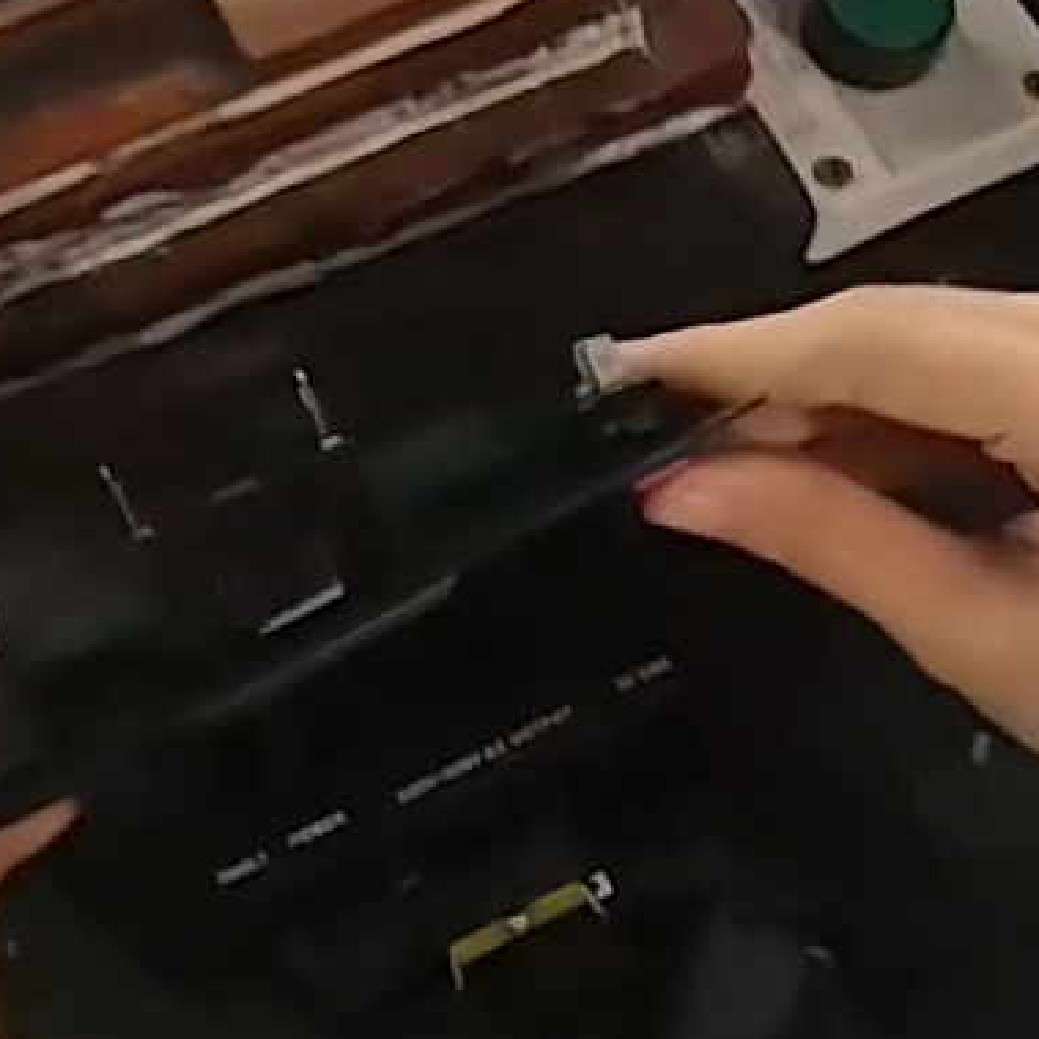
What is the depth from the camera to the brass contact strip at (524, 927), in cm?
30.6
